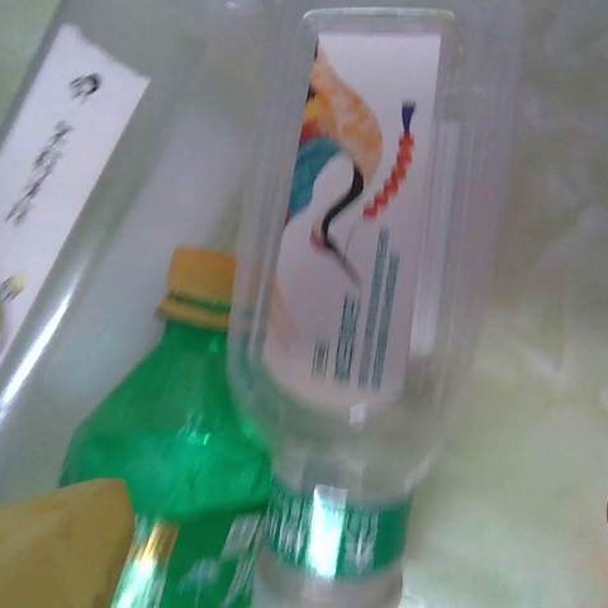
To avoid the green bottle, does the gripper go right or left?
right
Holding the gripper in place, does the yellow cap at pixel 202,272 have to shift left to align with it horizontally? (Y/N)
N
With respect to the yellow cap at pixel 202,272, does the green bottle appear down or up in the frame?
down
